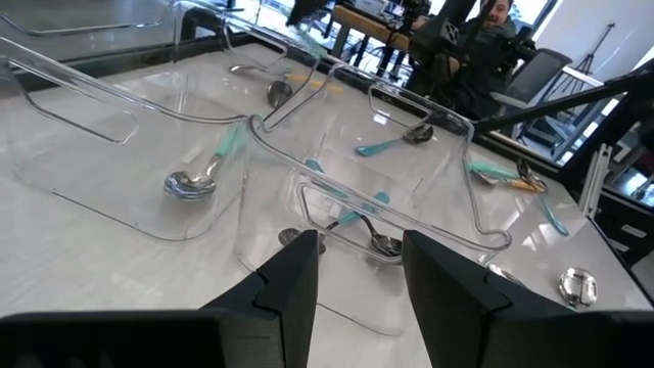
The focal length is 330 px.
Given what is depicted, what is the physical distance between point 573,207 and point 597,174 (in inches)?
3.58

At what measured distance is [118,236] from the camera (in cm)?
21.6

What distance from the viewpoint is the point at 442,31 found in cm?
61.4

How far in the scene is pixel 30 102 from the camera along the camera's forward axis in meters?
0.289

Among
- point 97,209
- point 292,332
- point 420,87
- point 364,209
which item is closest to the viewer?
point 292,332

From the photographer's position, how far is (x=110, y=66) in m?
0.390

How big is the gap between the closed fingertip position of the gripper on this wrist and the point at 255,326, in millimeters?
66

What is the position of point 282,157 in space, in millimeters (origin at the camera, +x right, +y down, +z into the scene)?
(-25, -15, 171)

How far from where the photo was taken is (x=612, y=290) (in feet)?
1.294

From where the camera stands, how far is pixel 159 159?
0.287 metres

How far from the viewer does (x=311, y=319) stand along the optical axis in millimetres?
90

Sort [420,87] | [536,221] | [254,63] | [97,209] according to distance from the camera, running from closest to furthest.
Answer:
[97,209], [536,221], [254,63], [420,87]

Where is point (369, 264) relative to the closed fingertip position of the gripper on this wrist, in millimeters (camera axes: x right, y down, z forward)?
(23, 46, 169)

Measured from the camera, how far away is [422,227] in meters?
0.168

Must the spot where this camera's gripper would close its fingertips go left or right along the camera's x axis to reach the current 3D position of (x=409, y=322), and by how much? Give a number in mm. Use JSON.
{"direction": "right", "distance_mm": 48}

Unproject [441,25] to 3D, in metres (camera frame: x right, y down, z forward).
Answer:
(0.210, -0.305, 0.619)

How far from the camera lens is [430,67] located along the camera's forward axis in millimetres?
653

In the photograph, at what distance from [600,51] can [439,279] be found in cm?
474.0

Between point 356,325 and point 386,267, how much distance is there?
0.070m

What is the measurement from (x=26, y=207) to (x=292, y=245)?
21.8cm

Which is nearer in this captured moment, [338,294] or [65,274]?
[65,274]

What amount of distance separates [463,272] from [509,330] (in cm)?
2.2

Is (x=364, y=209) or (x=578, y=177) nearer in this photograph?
(x=364, y=209)

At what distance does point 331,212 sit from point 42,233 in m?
0.211

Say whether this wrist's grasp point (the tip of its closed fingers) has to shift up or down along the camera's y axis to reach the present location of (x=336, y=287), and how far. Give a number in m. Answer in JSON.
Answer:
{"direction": "down", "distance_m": 0.056}

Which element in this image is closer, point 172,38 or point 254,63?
point 172,38

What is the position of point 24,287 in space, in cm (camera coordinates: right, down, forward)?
(-16.1, 5.3, 17.2)
